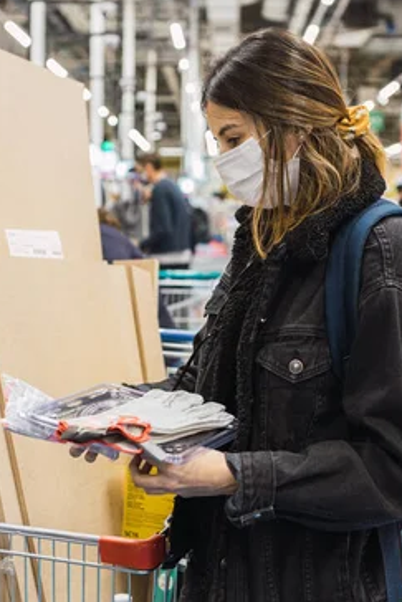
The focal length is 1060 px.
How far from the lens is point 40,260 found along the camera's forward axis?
2362 millimetres

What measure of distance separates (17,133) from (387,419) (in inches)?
54.7

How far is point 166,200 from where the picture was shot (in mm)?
9437

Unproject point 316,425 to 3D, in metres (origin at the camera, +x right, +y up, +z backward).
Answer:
(0.16, -0.18, -1.51)

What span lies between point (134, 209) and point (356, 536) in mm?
11155

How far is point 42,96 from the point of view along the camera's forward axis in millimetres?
2640

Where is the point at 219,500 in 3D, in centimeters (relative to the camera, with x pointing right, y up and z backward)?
(3, -30, -161)

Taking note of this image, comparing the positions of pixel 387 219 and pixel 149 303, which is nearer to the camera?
pixel 387 219

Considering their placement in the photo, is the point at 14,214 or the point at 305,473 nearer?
the point at 305,473

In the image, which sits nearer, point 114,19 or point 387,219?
point 387,219

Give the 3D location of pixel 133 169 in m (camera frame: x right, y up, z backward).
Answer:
(-1.02, 1.99, -15.95)

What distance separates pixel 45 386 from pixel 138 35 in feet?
85.0

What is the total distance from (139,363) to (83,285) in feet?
1.25

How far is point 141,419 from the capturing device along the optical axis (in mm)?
1481

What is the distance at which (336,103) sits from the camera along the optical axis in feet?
5.28

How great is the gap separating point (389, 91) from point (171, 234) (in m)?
21.5

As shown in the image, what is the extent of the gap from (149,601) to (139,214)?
1034 cm

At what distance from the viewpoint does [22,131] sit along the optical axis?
8.28 feet

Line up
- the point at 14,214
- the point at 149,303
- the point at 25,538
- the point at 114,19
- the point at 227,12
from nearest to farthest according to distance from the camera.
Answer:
the point at 25,538
the point at 14,214
the point at 149,303
the point at 227,12
the point at 114,19

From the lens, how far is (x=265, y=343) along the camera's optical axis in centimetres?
154

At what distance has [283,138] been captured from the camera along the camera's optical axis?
158 cm

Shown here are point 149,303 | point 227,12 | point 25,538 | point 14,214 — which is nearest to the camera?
point 25,538

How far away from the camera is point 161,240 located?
9534 mm
